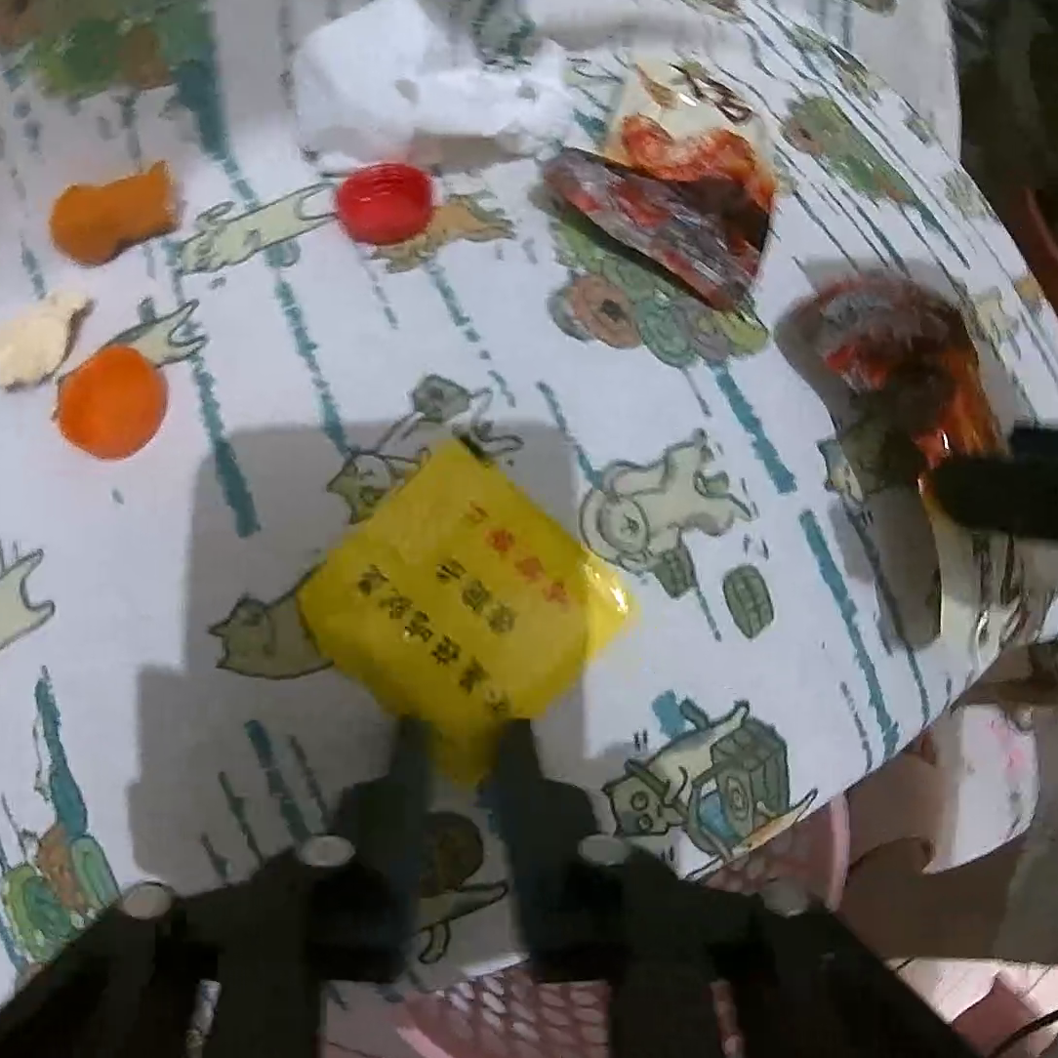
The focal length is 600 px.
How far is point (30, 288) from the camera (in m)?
0.144
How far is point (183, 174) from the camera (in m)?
0.150
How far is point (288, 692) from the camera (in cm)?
13.1
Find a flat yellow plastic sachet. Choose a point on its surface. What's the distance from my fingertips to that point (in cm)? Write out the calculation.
Where the fingertips would meet: at (461, 736), depth ≈ 13.1 cm
Flat yellow plastic sachet: at (468, 589), depth ≈ 12.8 cm
Ahead = object depth - fingertip depth = 12.8 - 13.1 = -0.3 cm
Right of the fingertips ≈ 0.2 cm
Down from the fingertips ≈ -3.3 cm
Straight-line distance = sqrt(ahead^2 + right^2 + down^2) = sqrt((-0.3)^2 + 0.2^2 + (-3.3)^2) = 3.3 cm
